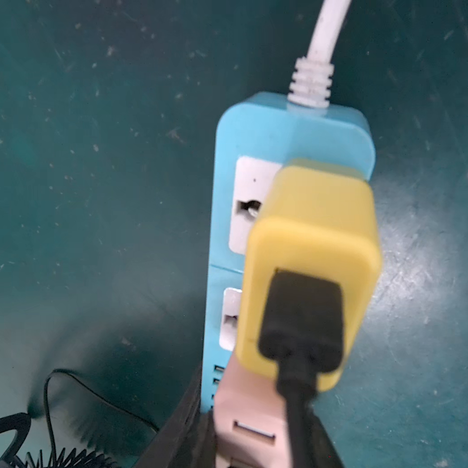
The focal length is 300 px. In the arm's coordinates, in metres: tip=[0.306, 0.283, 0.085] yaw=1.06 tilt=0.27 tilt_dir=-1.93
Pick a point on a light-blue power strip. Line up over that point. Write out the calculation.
Light-blue power strip: pixel (274, 131)
Spot straight below the gripper: (249, 434)
Gap right in the picture ≈ -0.003 m
Gap up in the picture ≈ 0.079 m
Picture right, in the arm's axes = (cos(yaw), sin(yaw)) = (cos(1.06), sin(1.06)) = (0.489, 0.872)
Picture up, in the arm's axes = (-sin(yaw), cos(yaw)) = (-0.872, 0.489)
Move = gap right × picture right + gap up × picture up = -0.003 × (0.489, 0.872) + 0.079 × (-0.872, 0.489) = (-0.070, 0.036) m
Target = tip + move = (0.306, 0.283) + (-0.070, 0.036) = (0.236, 0.319) m
Length of the move = √((-0.070)² + 0.036²) = 0.079 m
Lined up to begin with (within 0.02 m)? 0.079 ≥ 0.02, so no
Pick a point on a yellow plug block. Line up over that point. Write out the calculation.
Yellow plug block: pixel (313, 236)
Spot straight below the gripper: (249, 434)
Gap right in the picture ≈ 0.013 m
Gap up in the picture ≈ 0.063 m
Picture right, in the arm's axes = (cos(yaw), sin(yaw)) = (cos(1.06), sin(1.06)) = (0.489, 0.872)
Picture up, in the arm's axes = (-sin(yaw), cos(yaw)) = (-0.872, 0.489)
Move = gap right × picture right + gap up × picture up = 0.013 × (0.489, 0.872) + 0.063 × (-0.872, 0.489) = (-0.049, 0.042) m
Target = tip + move = (0.306, 0.283) + (-0.049, 0.042) = (0.257, 0.325) m
Length of the move = √((-0.049)² + 0.042²) = 0.065 m
Lined up to begin with (within 0.02 m)? 0.065 ≥ 0.02, so no
